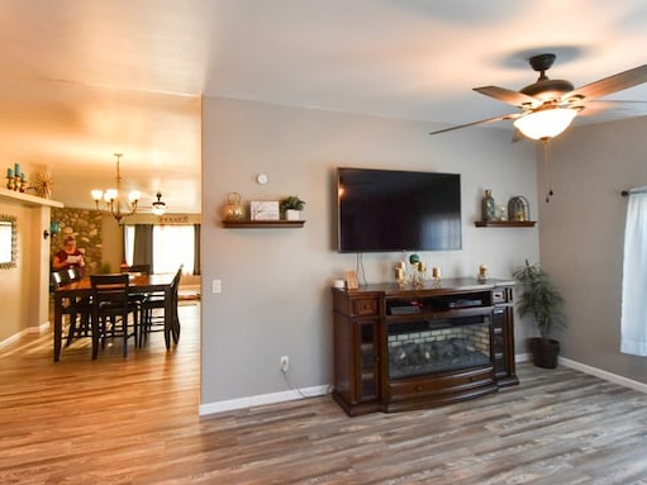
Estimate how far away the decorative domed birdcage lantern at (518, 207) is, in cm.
432.0
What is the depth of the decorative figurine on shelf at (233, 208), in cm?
323.1
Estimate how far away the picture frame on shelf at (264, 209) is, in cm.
326.8
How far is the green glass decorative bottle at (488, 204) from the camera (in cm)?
414.1
